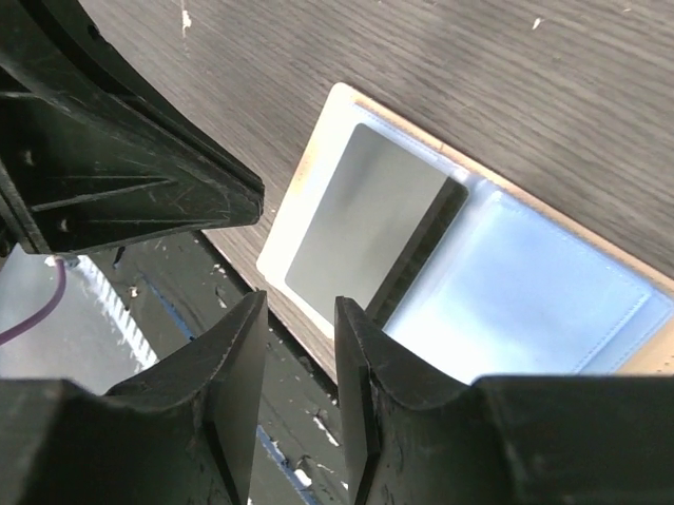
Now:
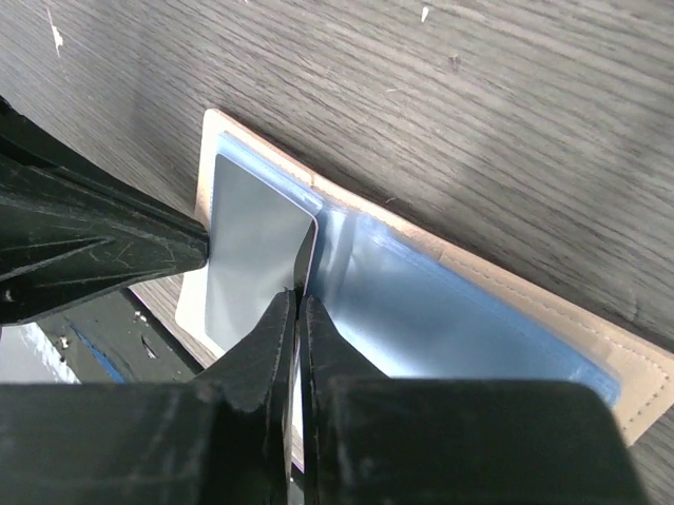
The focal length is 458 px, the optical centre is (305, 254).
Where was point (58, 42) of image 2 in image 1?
[186, 24]
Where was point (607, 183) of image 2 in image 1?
[671, 160]
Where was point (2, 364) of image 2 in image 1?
[55, 317]
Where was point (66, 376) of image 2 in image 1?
[126, 326]
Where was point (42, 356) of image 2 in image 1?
[102, 307]
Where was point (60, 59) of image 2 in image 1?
[184, 38]
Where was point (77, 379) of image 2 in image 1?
[138, 328]
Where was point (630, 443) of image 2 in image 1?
[669, 367]
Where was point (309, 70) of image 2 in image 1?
[428, 61]
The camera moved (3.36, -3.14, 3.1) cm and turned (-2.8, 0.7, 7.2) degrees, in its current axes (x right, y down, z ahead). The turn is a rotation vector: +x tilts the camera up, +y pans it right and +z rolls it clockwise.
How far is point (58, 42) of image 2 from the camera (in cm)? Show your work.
Match in image 1: (186, 24)
Lens distortion: small
Corrected for the turn = (186, 24) rotated by (2.8, -0.7, -7.2) degrees = (147, 12)
Disparity in x = 147 - 58 = 89 px
Pixels from centre = 147 - 305 = -158 px
Depth = (focal length * move right - pixels from centre * move ahead) / disparity = (458 * 3.36 - (-158) * 3.1) / 89 = (1538.88 - (-489.8)) / 89 = 2028.68 / 89 = 22.8 cm
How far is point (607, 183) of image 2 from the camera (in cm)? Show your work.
Match in image 1: (671, 160)
Lens distortion: small
Corrected for the turn = (671, 160) rotated by (2.8, -0.7, -7.2) degrees = (651, 92)
Disparity in y = 92 - 183 = -91 px
Pixels from centre = 92 - 254 = -162 px
Depth = (focal length * move down - pixels from centre * move ahead) / disparity = (458 * (-3.14) - (-162) * 3.1) / (-91) = (-1438.12 - (-502.2)) / (-91) = -935.92 / (-91) = 10.3 cm
